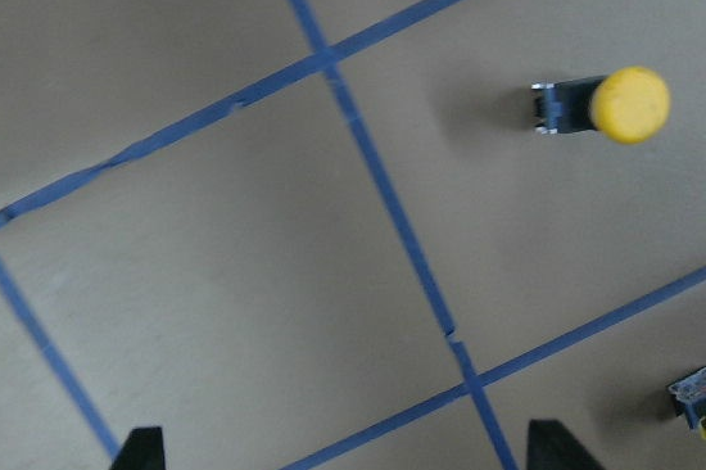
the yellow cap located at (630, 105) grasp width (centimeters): 4.3
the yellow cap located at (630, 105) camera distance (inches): 13.2
